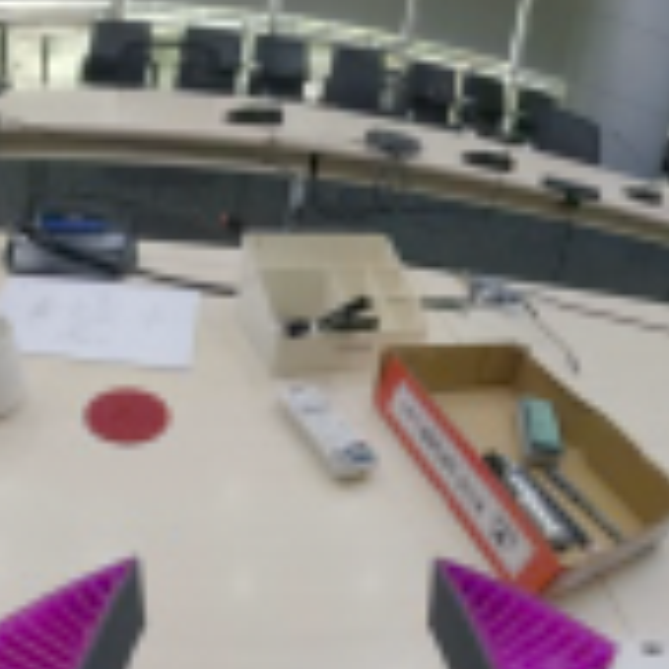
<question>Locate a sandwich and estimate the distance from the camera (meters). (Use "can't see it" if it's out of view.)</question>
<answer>can't see it</answer>
<question>What is the distance between the camera and the spot at (548, 527) (meters)?</question>
<answer>~0.56 m</answer>
<question>the depth at the spot at (17, 368) (meters)?</question>
<answer>~0.56 m</answer>
<question>Where in the image do you see an open cardboard box, and how far from the camera (in meters)? (Use "can't see it" if it's out of view.)</question>
<answer>(534, 465), 0.67 m</answer>
